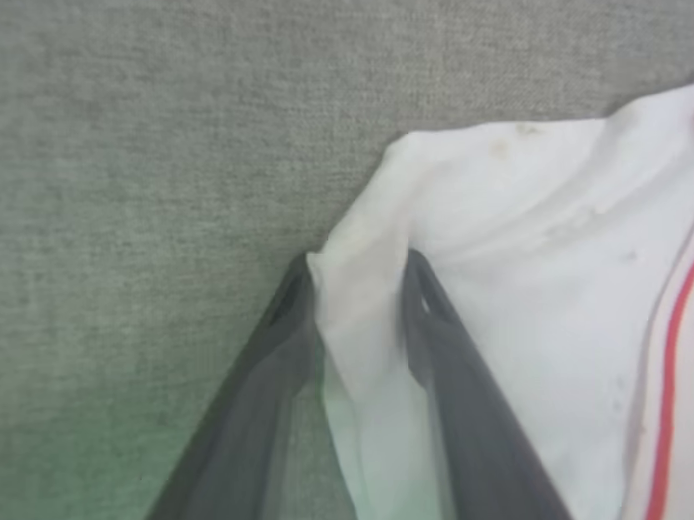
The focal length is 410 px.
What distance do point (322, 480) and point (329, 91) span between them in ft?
0.298

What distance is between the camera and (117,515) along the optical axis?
3.72 inches

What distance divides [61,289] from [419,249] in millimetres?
75

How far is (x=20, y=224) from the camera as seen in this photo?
0.081 m

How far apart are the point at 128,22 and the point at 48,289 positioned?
0.182ft

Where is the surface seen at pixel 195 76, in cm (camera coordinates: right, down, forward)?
(-3.1, -3.7, 8.2)

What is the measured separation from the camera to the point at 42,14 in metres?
0.076

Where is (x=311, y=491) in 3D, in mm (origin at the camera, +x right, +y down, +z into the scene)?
(-8, 55, 99)

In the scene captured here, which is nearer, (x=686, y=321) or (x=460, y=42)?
(x=460, y=42)

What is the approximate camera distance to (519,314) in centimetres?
10.2

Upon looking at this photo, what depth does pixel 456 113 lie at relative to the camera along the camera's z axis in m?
0.091

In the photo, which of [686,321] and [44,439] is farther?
[686,321]

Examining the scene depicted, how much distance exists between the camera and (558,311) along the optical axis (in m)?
0.103

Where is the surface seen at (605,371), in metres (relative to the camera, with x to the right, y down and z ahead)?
(0.072, 0.031, 0.108)

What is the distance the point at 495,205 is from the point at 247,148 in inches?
2.33

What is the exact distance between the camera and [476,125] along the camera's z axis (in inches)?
3.60

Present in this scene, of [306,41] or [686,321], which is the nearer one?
[306,41]

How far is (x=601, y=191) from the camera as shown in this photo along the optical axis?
0.101 metres

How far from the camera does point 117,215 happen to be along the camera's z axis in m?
0.084

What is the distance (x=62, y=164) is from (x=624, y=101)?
131 mm

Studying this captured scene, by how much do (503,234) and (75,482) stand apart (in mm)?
112
